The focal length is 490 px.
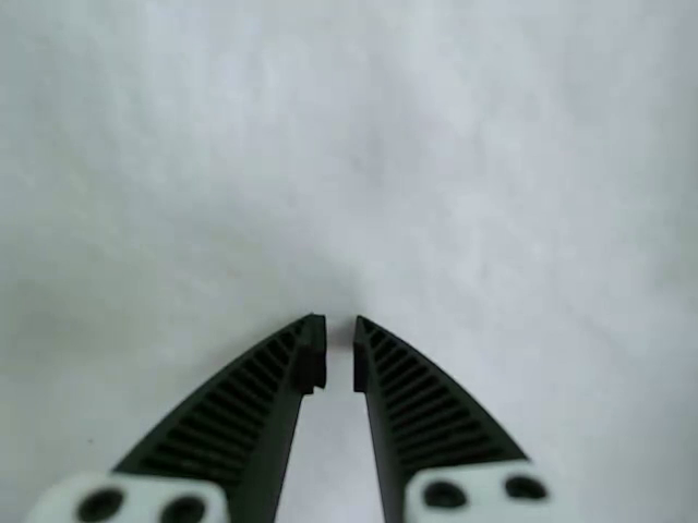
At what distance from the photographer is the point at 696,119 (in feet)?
0.362

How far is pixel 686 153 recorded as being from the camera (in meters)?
0.112

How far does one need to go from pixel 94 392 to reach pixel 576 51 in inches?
5.73

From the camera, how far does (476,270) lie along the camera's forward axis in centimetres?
12.1

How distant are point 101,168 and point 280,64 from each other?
0.049 metres

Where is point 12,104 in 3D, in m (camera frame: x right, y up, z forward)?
(-0.079, 0.037, 0.115)

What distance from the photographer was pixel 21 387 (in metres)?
0.133

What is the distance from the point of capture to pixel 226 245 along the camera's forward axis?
4.79 inches

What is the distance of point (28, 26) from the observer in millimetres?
111

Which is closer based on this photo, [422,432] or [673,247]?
[422,432]

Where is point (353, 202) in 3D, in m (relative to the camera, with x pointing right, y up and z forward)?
(0.001, 0.014, 0.118)

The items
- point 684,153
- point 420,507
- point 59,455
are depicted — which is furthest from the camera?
point 59,455

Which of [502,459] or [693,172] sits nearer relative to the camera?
[502,459]

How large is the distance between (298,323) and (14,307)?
0.075m

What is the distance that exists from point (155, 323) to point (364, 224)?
0.060m

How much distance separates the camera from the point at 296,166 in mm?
116

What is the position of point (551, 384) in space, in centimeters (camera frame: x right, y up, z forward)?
(5.2, -3.2, 12.7)

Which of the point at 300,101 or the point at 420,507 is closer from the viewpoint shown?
the point at 420,507

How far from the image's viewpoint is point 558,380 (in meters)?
0.127

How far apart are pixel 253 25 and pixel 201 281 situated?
0.061m

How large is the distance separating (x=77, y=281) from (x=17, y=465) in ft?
0.200

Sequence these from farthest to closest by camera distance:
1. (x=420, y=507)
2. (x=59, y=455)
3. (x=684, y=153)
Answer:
(x=59, y=455), (x=684, y=153), (x=420, y=507)

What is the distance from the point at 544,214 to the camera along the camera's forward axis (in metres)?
0.117
